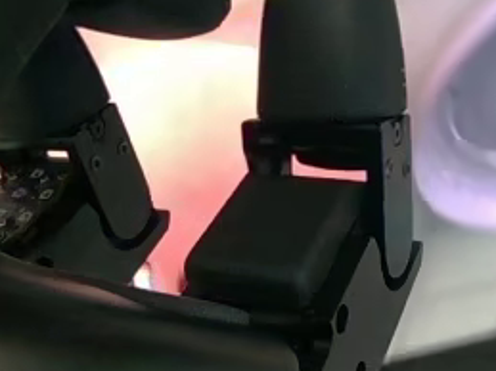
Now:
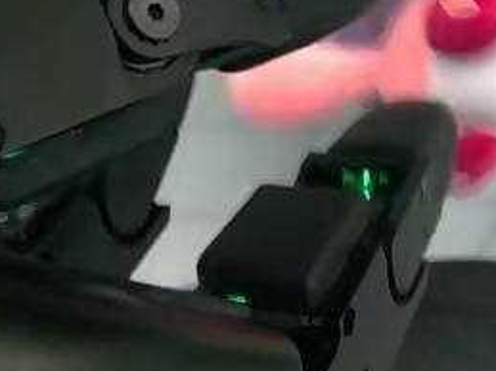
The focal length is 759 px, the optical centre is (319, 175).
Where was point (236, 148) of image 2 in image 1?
hidden
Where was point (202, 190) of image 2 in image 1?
hidden
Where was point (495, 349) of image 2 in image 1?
out of view
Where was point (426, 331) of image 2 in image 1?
out of view
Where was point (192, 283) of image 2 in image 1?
out of view
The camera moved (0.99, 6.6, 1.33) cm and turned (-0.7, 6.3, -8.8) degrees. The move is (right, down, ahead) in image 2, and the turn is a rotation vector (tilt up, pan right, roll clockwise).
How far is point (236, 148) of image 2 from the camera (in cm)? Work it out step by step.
Match in image 1: hidden, so can't triangulate
Estimated depth ≈ 45.1 cm
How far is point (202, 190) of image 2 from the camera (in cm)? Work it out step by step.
Match in image 1: hidden, so can't triangulate
Estimated depth ≈ 47.9 cm
